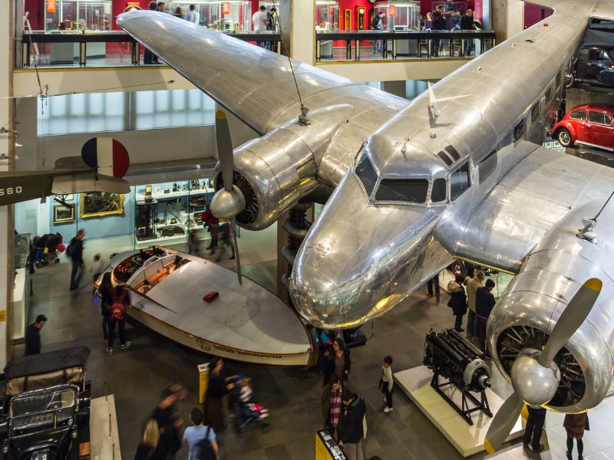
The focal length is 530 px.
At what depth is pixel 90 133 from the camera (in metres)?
16.1

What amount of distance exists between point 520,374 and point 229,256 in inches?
462

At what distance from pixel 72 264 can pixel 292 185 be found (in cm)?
784

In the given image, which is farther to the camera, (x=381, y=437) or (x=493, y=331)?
(x=381, y=437)

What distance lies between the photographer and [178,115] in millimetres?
18266

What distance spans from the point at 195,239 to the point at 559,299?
41.4 feet

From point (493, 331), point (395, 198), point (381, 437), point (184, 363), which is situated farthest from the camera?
point (184, 363)

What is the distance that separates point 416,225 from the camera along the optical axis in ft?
20.9

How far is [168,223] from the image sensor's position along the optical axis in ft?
53.6

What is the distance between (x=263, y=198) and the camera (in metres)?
7.79

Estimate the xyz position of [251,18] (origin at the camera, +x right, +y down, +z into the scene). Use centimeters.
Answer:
(-159, -607, 1521)

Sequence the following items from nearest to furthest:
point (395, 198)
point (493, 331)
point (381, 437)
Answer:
point (493, 331)
point (395, 198)
point (381, 437)

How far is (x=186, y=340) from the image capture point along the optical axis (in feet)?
31.6

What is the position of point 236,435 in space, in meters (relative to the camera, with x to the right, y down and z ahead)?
(-1.09, 3.17, 8.18)

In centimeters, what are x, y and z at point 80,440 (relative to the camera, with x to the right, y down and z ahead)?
(-312, 289, 730)

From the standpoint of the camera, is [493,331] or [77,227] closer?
[493,331]

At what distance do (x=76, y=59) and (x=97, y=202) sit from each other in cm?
550

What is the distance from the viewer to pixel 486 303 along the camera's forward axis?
1002 cm

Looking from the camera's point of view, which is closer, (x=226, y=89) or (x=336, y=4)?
(x=226, y=89)

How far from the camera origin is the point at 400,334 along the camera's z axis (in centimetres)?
1117

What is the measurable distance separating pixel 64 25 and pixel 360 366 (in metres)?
10.8

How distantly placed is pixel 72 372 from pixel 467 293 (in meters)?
7.20

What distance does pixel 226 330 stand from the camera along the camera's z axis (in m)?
9.48
